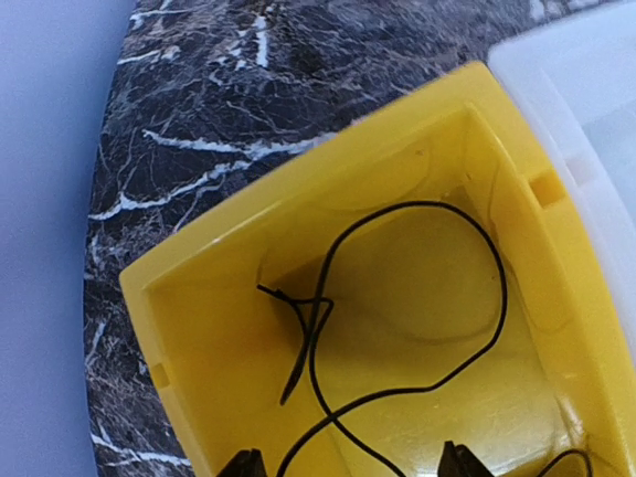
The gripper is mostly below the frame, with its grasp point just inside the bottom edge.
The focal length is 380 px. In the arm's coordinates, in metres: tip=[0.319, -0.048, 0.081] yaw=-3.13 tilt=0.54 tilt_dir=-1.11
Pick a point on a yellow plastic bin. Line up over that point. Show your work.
Yellow plastic bin: pixel (413, 284)
Spot straight below the gripper: (391, 400)
Offset right in the image ≈ 0.010 m
Offset up in the image ≈ 0.050 m
Image right, in the arm's axes = (cos(yaw), sin(yaw)) = (cos(-3.13), sin(-3.13)) = (-1.000, -0.012)
Image up, in the arm's axes = (-sin(yaw), cos(yaw)) = (0.012, -1.000)
Move = offset right × image right + offset up × image up = 0.010 × (-1.000, -0.012) + 0.050 × (0.012, -1.000) = (-0.009, -0.050) m
New position = tip + move = (0.319, -0.048) + (-0.009, -0.050) = (0.310, -0.098) m
Length of the move = √((-0.009)² + (-0.050)²) = 0.051 m
Already lined up (within 0.02 m)? 0.051 ≥ 0.02, so no
